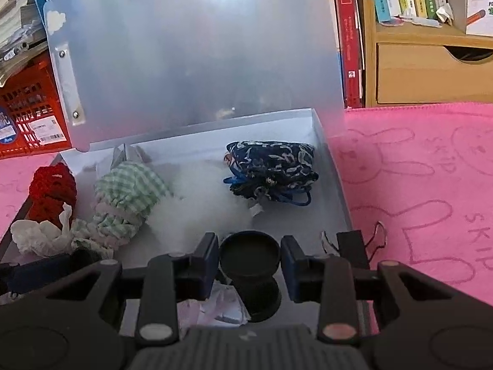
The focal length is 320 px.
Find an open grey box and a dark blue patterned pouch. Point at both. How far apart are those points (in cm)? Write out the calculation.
Open grey box: pixel (337, 185), depth ≈ 20.7 cm
Dark blue patterned pouch: pixel (273, 163), depth ≈ 22.3 cm
Difference across the image ≈ 4.4 cm
Depth difference = 22.3 − 20.7 = 1.6 cm
Total distance = √(difference across the image² + depth difference²) = √(4.4² + 1.6²) = 4.7 cm
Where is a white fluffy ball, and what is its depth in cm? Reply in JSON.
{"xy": [206, 201], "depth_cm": 21.0}
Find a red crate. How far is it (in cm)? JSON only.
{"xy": [8, 117], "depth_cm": 39.0}
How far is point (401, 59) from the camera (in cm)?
28.8
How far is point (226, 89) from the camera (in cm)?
31.5
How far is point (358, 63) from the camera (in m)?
0.306
